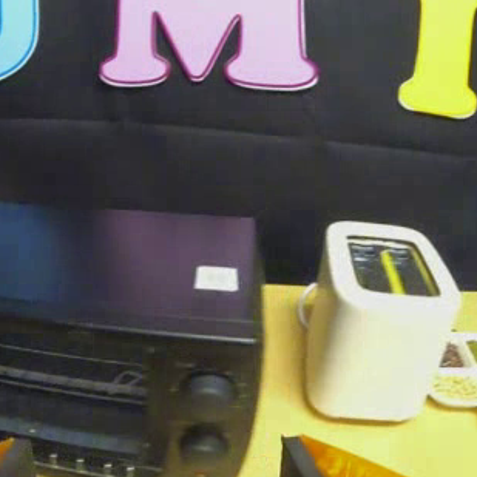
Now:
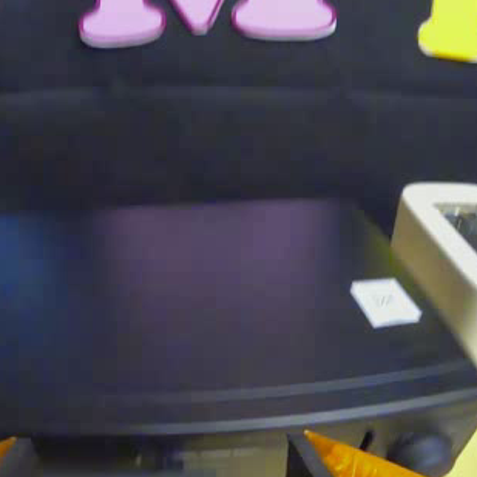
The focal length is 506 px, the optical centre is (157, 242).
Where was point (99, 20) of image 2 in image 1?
[115, 65]
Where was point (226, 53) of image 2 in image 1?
[219, 98]
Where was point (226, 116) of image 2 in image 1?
[216, 154]
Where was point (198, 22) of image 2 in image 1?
[196, 71]
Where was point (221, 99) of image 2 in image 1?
[213, 139]
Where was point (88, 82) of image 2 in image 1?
[105, 115]
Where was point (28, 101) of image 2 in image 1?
[53, 126]
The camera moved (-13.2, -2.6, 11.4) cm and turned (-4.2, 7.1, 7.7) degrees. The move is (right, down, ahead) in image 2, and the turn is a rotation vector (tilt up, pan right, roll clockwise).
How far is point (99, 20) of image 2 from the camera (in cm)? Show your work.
Match in image 1: (115, 65)
Lens distortion: too large to triangulate
Depth by eye ≈ 63.3 cm
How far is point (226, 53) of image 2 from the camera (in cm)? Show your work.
Match in image 1: (219, 98)
Lens distortion: too large to triangulate
Depth by eye ≈ 66.7 cm
